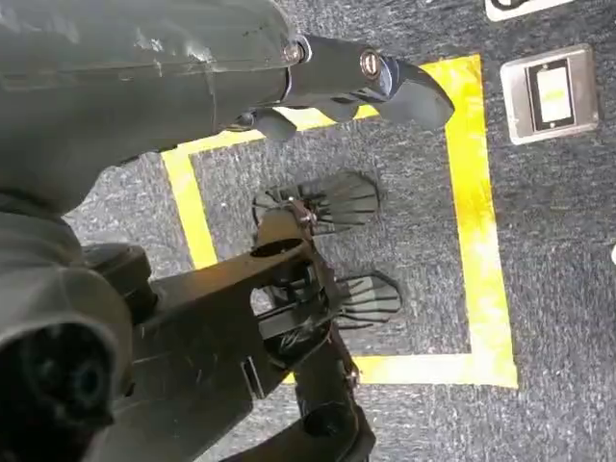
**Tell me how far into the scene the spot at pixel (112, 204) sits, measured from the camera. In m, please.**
Looks like 0.896 m.

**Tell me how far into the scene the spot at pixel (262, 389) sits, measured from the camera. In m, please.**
Looks like 0.290 m.

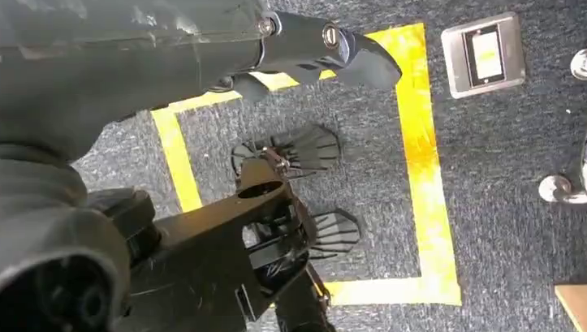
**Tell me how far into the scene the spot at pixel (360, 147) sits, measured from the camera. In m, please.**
Looks like 0.654 m.

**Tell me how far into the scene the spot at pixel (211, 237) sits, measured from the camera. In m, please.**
Looks like 0.253 m.

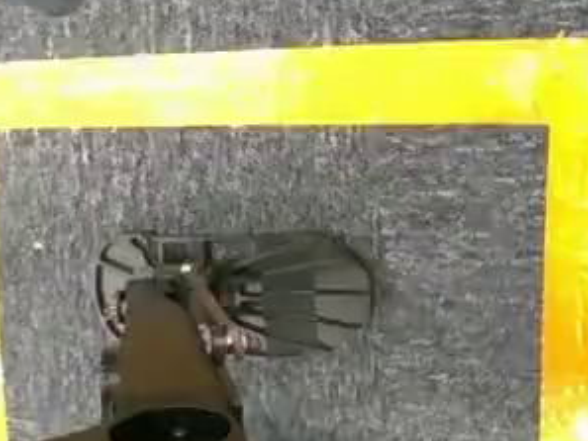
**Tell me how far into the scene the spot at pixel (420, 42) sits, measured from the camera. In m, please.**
Looks like 0.608 m.

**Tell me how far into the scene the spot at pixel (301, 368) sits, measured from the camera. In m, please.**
Looks like 0.670 m.

